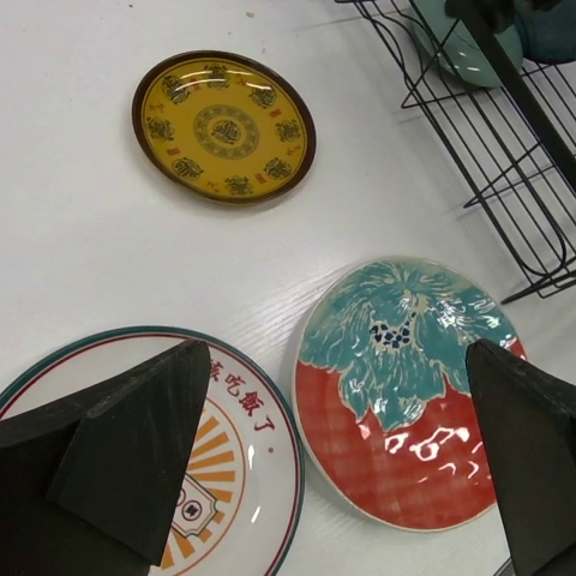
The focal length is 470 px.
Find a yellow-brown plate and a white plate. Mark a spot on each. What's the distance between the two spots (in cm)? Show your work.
Yellow-brown plate: pixel (221, 123), depth ≈ 40.3 cm
White plate: pixel (239, 504), depth ≈ 31.3 cm
Gap across the image ≈ 29.1 cm
Depth gap = 40.3 - 31.3 = 9.0 cm
Total distance = √(gap across the image² + depth gap²) = √(29.1² + 9.0²) = 30.5 cm
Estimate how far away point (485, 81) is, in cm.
52.6
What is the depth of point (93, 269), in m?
0.330
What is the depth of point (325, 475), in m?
0.321
